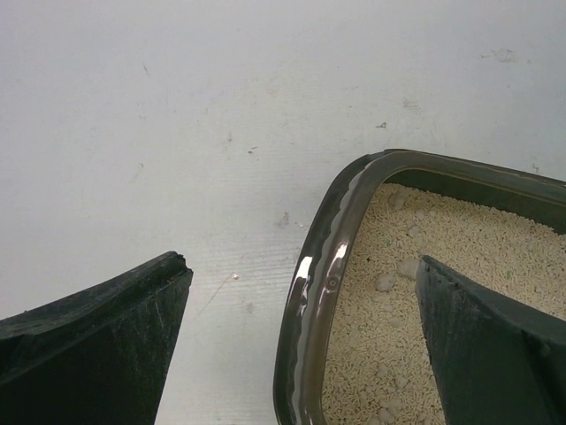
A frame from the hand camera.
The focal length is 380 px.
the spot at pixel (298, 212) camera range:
38.1 cm
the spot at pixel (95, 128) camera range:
43.3 cm
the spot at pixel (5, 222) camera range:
41.5 cm
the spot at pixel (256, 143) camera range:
40.6 cm
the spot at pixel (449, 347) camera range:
10.6 cm
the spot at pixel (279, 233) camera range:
37.8 cm
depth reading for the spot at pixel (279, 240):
37.6 cm
